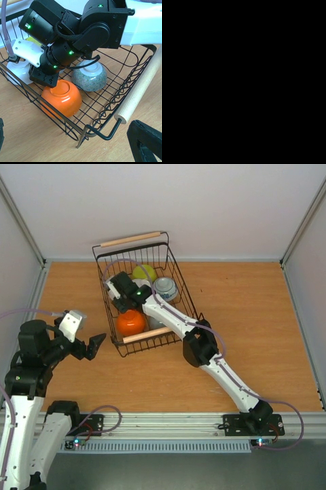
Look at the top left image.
Forward gap along the gripper's pointing direction between gripper tips and the white bowl at (x=18, y=72)?
A: 113.1 inches
B: 10.9 inches
C: 23.8 inches
D: 51.9 inches
B

I need to line up with the speckled bowl at (x=89, y=77). How far sideways?
A: left by 2.7 inches
B: right by 2.7 inches
B

What distance along the pointing axis separates the jaws from the speckled bowl at (x=89, y=77)?
A: 7.0 inches
B: 11.1 inches
B

How far should you strafe to line up with the white bowl at (x=18, y=72)?
A: left by 5.5 inches
B: right by 5.5 inches
A

